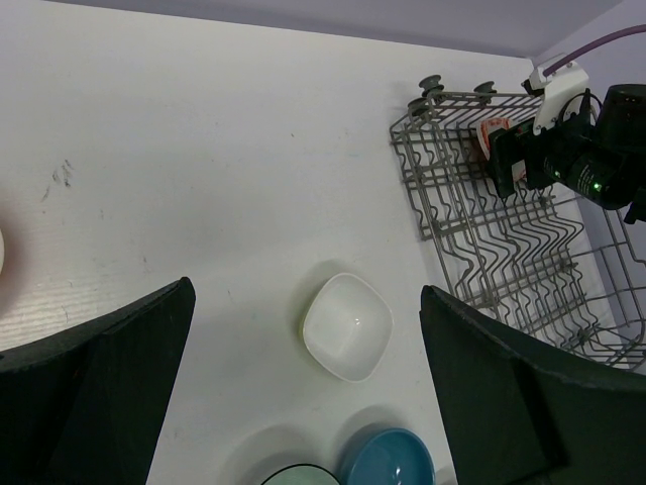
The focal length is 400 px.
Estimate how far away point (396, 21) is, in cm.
58.6
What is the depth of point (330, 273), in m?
0.465
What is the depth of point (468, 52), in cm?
72.6
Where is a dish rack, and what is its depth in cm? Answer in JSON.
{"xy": [519, 260], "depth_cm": 64.5}
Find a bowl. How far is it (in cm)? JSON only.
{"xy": [348, 318], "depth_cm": 46.1}
